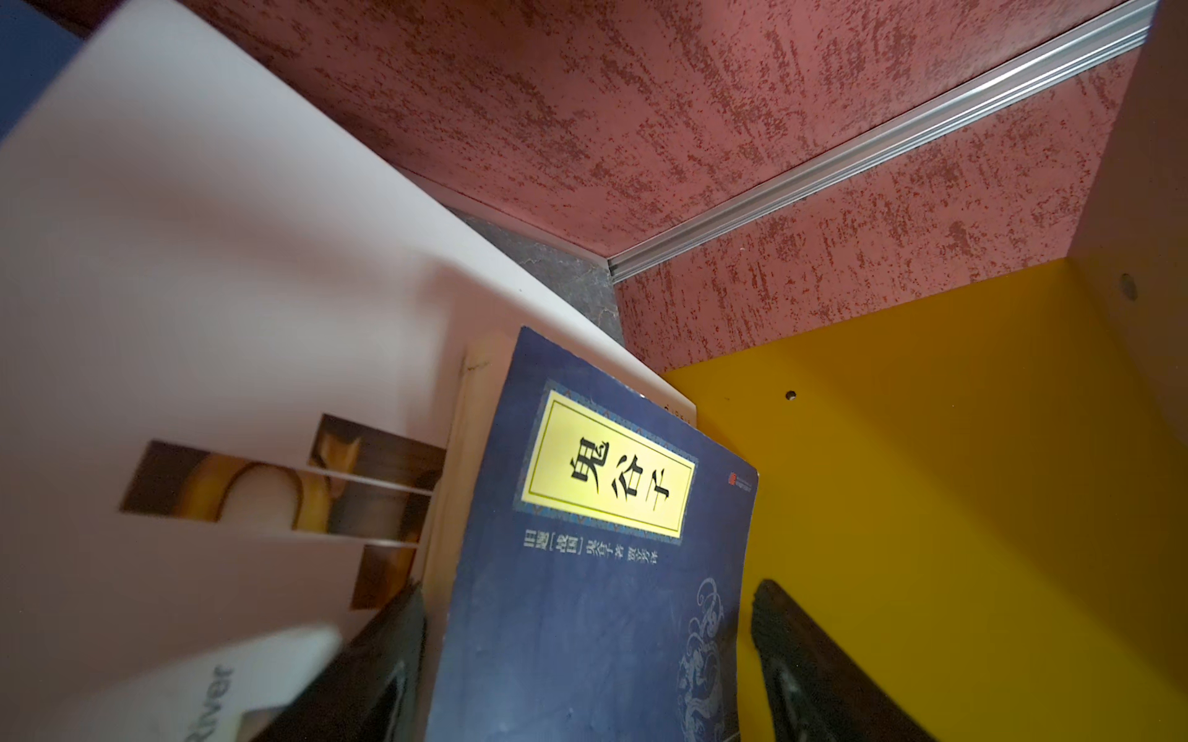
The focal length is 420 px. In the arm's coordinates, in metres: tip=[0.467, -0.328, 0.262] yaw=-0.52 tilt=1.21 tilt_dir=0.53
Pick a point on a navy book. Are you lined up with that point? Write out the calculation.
Navy book: at (579, 611)
Going straight down, the gripper lands at: (510, 609)
Offset right in the picture ≈ 0.029 m
Offset up in the picture ≈ -0.001 m
Picture right, in the arm's axes = (cos(yaw), sin(yaw)) = (cos(-0.52), sin(-0.52)) = (0.868, -0.497)
Picture up, in the arm's axes = (-sin(yaw), cos(yaw)) = (0.497, 0.868)
Move = offset right × picture right + offset up × picture up = 0.029 × (0.868, -0.497) + (-0.001) × (0.497, 0.868) = (0.025, -0.015) m
New position = tip + move = (0.467, -0.328) + (0.025, -0.015) = (0.492, -0.343) m
Length of the move = √(0.025² + (-0.015)²) = 0.029 m
Lined up (within 0.02 m)? 0.029 ≥ 0.02, so no
